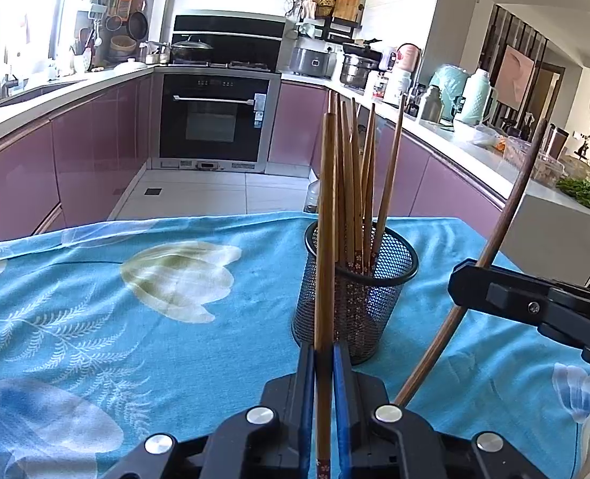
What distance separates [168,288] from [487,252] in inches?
10.96

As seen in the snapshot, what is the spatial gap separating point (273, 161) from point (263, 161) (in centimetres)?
7.9

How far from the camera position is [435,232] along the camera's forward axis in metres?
0.51

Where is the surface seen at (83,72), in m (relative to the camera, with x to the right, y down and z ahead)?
(-1.393, -1.116, 1.617)

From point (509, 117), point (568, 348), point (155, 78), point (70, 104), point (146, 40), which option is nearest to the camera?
point (568, 348)

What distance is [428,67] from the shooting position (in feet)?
5.10

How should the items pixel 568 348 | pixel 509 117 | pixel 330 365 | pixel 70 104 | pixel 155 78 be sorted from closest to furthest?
1. pixel 330 365
2. pixel 568 348
3. pixel 70 104
4. pixel 155 78
5. pixel 509 117

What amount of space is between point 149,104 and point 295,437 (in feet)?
7.97

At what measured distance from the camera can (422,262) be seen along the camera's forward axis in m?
0.42

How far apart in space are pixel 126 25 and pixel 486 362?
2942 millimetres

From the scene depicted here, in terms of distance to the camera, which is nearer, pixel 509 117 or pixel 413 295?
pixel 413 295

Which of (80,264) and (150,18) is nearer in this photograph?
(80,264)

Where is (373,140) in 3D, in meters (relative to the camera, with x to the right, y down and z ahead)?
(0.069, -0.091, 0.282)

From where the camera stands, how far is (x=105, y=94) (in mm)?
1239

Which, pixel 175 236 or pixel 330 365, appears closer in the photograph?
pixel 330 365

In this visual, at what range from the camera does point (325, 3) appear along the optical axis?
222.7cm

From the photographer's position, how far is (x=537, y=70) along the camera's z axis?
287.5 cm

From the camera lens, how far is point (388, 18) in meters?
1.90

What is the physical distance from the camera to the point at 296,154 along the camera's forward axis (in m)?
2.46

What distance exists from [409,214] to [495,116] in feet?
9.98

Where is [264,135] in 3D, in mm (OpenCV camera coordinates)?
(-232, -766, 2335)

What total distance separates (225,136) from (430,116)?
1.52 metres

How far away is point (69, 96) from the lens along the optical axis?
0.88m
